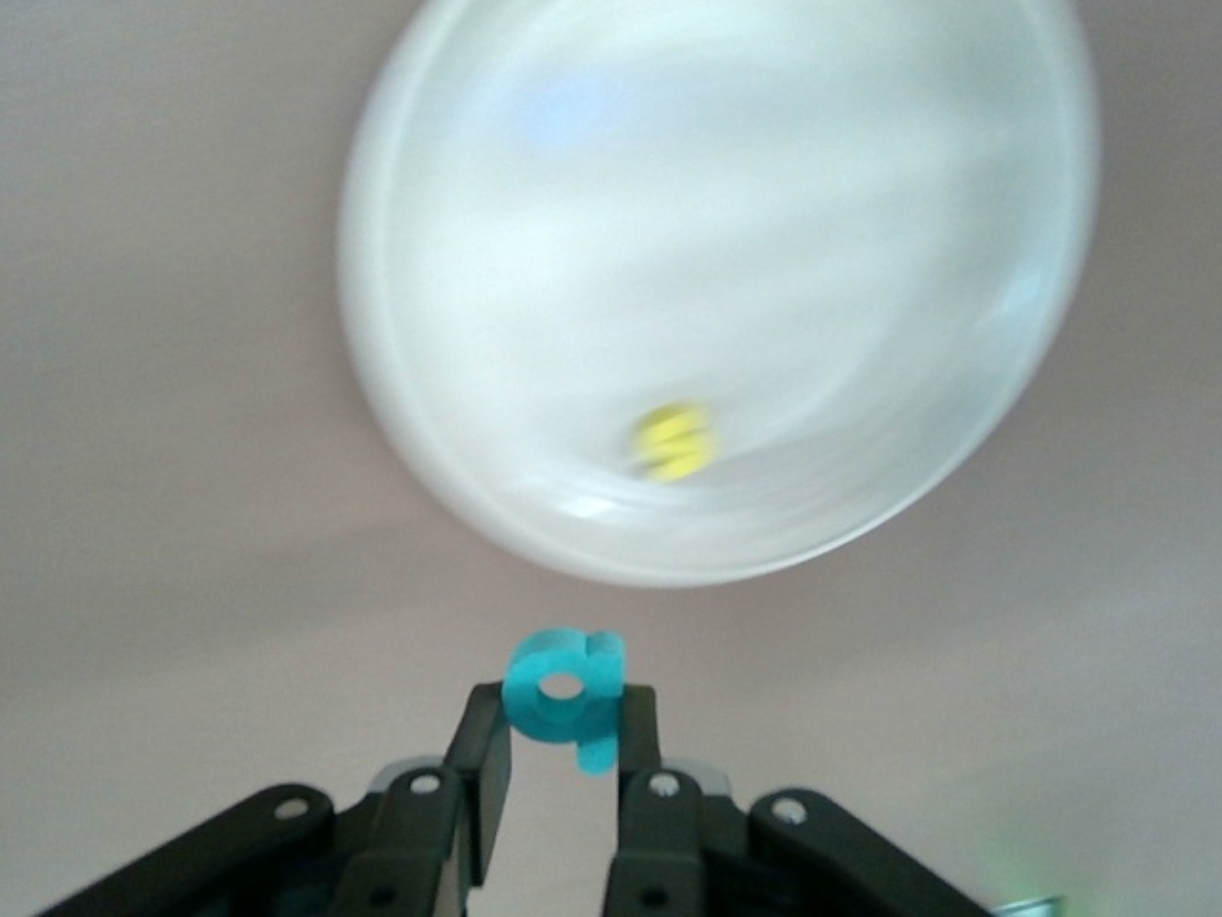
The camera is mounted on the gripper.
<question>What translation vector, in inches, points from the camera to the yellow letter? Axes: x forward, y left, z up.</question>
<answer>(9.5, -0.7, 0.3)</answer>
